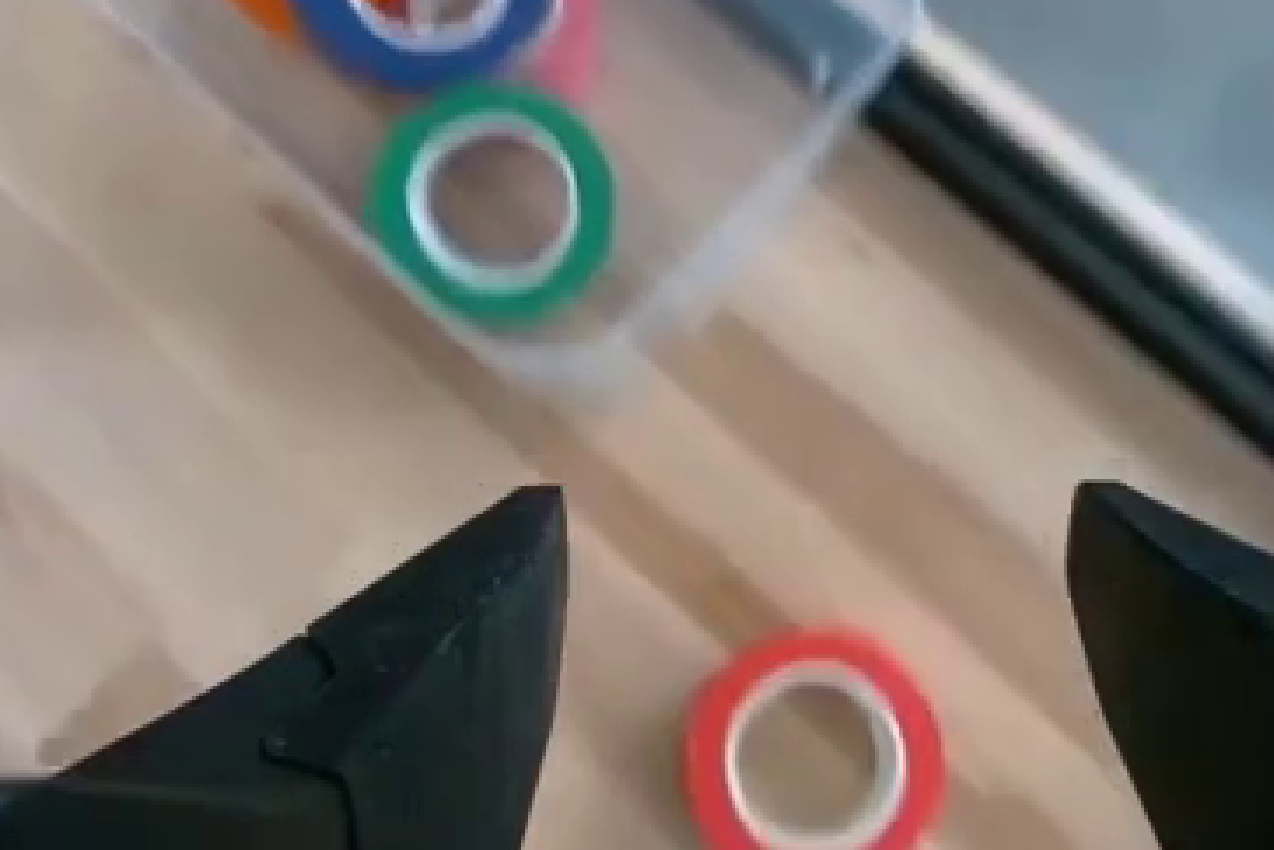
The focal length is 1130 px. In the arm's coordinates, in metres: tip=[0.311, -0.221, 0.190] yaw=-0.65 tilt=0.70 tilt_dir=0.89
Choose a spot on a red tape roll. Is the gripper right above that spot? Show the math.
Red tape roll: at (813, 753)
Spot straight below the gripper: (754, 654)
Offset right in the image ~ 0.015 m
Offset up in the image ~ -0.023 m
Image right, in the arm's axes = (cos(yaw), sin(yaw)) = (cos(-0.65), sin(-0.65)) = (0.796, -0.605)
Image up, in the arm's axes = (-sin(yaw), cos(yaw)) = (0.605, 0.796)
Move = offset right * image right + offset up * image up = 0.015 * (0.796, -0.605) + (-0.023) * (0.605, 0.796) = (-0.002, -0.027) m
Goal = tip + move = (0.311, -0.221) + (-0.002, -0.027) = (0.309, -0.248) m
Length of the move = sqrt((-0.002)**2 + (-0.027)**2) = 0.027 m
Lined up (within 0.02 m)? 0.027 >= 0.02, so no
